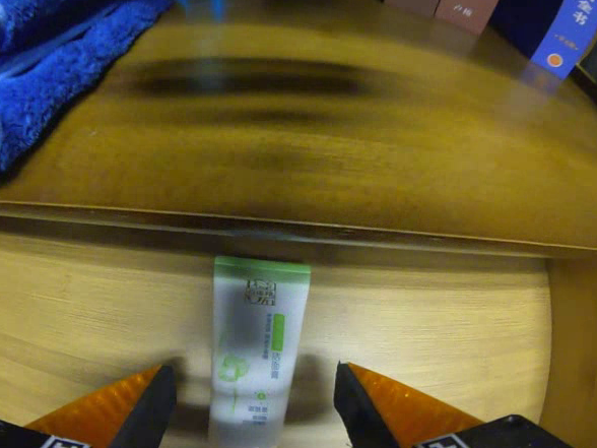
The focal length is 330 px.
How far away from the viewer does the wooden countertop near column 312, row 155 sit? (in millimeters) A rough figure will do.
The camera is 90 millimetres from the wooden countertop near column 312, row 155.
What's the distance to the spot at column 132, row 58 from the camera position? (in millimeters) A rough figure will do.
108 millimetres, roughly.
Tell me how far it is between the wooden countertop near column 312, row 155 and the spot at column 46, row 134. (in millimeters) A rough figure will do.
89 millimetres or so.
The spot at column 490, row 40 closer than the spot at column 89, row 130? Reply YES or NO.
NO
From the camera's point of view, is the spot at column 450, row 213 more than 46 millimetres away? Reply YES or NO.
YES
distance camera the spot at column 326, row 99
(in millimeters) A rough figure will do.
Maybe 103 millimetres.
